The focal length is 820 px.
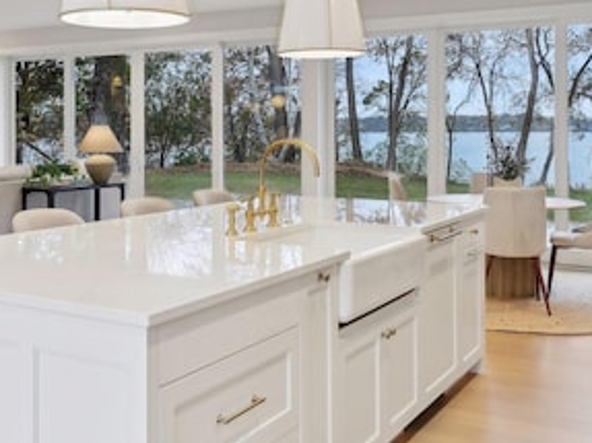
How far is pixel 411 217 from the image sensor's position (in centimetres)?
384

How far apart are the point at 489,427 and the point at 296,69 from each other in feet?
18.7

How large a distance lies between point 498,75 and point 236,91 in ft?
9.24

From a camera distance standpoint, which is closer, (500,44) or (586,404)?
(586,404)

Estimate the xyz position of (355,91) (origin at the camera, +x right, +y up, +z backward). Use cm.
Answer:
(60, 134, -858)

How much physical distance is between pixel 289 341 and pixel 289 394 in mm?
153

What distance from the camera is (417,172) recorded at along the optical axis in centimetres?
835

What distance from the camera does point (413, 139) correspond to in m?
8.33

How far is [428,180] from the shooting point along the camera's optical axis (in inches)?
326

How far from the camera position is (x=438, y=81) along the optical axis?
26.7ft

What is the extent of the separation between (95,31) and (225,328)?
335 inches

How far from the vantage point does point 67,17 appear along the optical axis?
8.38 ft

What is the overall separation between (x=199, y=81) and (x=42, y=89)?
2547mm

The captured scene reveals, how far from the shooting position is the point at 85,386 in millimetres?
1889

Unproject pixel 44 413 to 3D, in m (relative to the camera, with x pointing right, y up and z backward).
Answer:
(-0.60, -0.45, -1.94)

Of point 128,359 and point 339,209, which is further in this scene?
point 339,209

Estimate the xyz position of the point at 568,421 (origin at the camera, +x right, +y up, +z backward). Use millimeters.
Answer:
(1145, -845, -3880)

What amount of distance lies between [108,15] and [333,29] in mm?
1278

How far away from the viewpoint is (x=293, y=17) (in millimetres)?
3808

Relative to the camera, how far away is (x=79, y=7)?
240cm

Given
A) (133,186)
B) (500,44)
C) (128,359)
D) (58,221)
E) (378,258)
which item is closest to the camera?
(128,359)

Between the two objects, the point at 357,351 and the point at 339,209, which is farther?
the point at 339,209

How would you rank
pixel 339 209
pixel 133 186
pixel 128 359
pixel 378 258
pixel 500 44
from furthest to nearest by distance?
pixel 133 186
pixel 500 44
pixel 339 209
pixel 378 258
pixel 128 359
